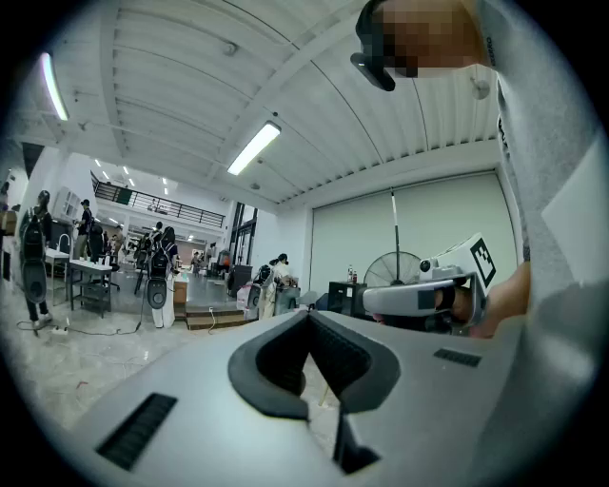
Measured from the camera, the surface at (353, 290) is 1.59 metres away.
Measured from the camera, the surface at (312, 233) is 3.21 metres away.
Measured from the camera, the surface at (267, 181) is 2.77 metres away.
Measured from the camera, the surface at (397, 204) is 2.03 metres away.
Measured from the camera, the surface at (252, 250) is 4.66 metres away.
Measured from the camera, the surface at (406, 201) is 1.92 metres away.
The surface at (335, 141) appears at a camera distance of 1.70 metres.
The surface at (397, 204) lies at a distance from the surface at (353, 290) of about 1.55 metres.
